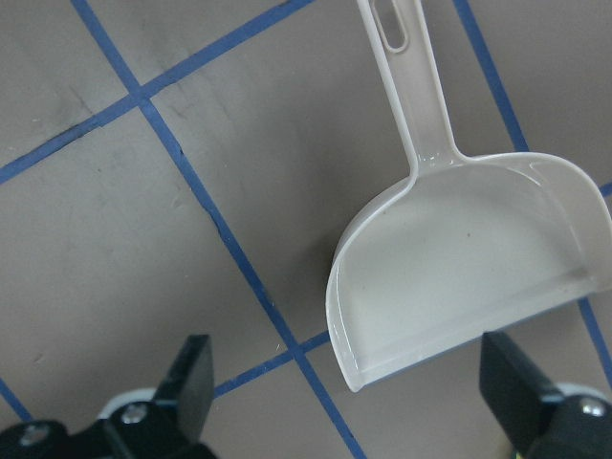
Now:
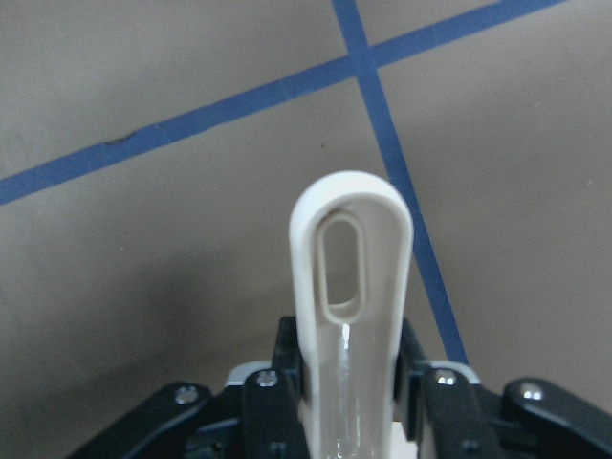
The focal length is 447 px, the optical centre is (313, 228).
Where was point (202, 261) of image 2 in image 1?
[342, 76]
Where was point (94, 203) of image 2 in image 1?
[275, 46]
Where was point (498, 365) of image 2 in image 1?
[542, 130]
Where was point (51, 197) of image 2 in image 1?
[251, 45]
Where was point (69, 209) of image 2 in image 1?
[261, 52]
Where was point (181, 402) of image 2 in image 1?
on the gripper
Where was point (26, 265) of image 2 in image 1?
[239, 91]
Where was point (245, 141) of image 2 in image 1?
out of view
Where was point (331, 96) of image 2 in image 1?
out of view
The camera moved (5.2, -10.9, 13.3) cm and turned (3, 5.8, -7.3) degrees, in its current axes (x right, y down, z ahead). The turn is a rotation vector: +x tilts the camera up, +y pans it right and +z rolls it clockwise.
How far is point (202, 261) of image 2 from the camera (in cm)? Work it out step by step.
Match in image 1: (342, 76)
Lens distortion: small
Corrected for the turn = (342, 76) rotated by (-3, -5.8, 7.3) degrees = (314, 104)
Shift in y = 104 - 261 = -157 px
Pixels from centre = 104 - 228 = -124 px
Depth = (focal length · move down - pixels from centre · move ahead) / shift = (447 · (-10.9) - (-124) · 13.3) / (-157) = (-4872.3 - (-1649.2)) / (-157) = -3223.1 / (-157) = 20.5 cm
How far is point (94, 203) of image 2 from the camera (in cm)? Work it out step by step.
Match in image 1: (275, 46)
Lens distortion: small
Corrected for the turn = (275, 46) rotated by (-3, -5.8, 7.3) degrees = (252, 65)
Shift in x = 252 - 94 = 158 px
Pixels from centre = 252 - 313 = -61 px
Depth = (focal length · move right - pixels from centre · move ahead) / shift = (447 · 5.2 - (-61) · 13.3) / 158 = (2324.4 - (-811.3)) / 158 = 3135.7 / 158 = 19.8 cm
